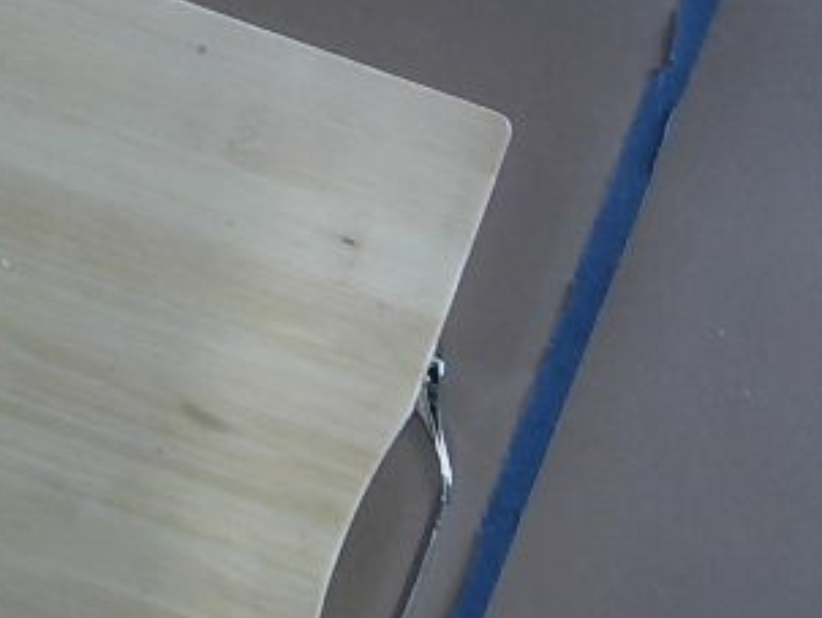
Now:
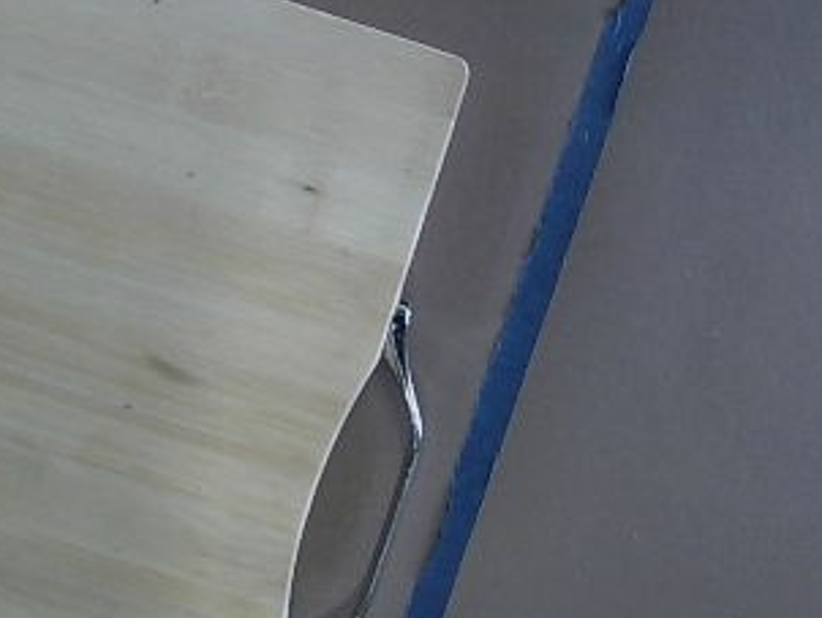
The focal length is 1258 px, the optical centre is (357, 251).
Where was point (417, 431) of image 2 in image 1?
[446, 482]
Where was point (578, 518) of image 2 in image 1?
[603, 574]
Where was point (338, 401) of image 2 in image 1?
[370, 452]
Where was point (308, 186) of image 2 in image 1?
[347, 238]
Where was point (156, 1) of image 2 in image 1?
[201, 49]
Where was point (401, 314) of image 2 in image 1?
[435, 367]
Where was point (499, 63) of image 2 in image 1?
[539, 120]
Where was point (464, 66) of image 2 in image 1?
[506, 125]
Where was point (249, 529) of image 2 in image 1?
[276, 577]
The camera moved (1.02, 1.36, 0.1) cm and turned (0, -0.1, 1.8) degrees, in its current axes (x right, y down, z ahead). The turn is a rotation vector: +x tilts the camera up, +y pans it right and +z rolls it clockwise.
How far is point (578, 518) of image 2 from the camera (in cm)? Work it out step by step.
In image 1: (603, 574)
Lens distortion: small
With the camera's turn undone = (603, 574) rotated by (0, 0.1, -1.8) degrees = (615, 566)
Disparity in y = 566 - 518 = 48 px
Pixels from centre = 566 - 251 = 315 px
Depth = (focal length · move down - pixels from centre · move ahead) / disparity = (1258 · 1.36 - 315 · 0.1) / 48 = (1710.88 - 31.5) / 48 = 1679.38 / 48 = 35.0 cm
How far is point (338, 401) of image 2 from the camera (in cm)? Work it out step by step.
In image 1: (370, 452)
Lens distortion: small
With the camera's turn undone = (370, 452) rotated by (0, 0.1, -1.8) degrees = (379, 451)
Disparity in y = 451 - 401 = 50 px
Pixels from centre = 451 - 251 = 200 px
Depth = (focal length · move down - pixels from centre · move ahead) / disparity = (1258 · 1.36 - 200 · 0.1) / 50 = (1710.88 - 20) / 50 = 1690.88 / 50 = 33.8 cm
